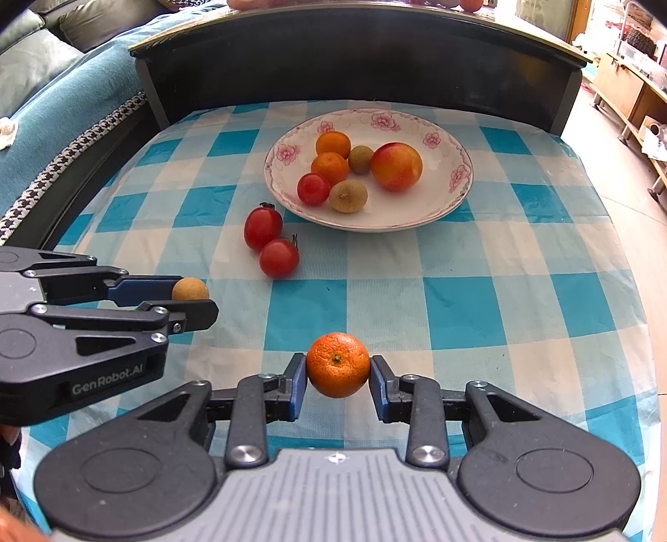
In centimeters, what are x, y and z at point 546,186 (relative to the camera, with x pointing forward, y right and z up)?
(26.2, 22.6, 11.2)

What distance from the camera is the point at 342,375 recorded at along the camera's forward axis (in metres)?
0.127

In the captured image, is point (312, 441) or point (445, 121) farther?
point (445, 121)

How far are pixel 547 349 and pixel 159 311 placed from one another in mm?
241

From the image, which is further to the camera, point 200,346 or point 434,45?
point 434,45

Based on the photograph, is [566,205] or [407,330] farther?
[566,205]

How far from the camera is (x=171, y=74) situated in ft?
1.119

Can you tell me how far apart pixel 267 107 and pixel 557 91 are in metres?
0.403

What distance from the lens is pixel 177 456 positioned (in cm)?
5.1

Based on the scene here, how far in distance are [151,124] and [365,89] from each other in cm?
39.5

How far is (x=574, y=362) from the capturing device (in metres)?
0.171

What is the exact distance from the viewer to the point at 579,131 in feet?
1.194

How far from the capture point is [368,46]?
0.951 feet

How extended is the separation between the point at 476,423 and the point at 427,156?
272 millimetres

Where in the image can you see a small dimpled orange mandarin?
(337, 364)

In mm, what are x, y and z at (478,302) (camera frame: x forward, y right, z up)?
(207, 103, -9)

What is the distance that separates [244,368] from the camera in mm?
196

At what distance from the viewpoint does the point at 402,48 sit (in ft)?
0.928

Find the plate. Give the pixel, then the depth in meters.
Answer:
[424, 198], 0.253 meters
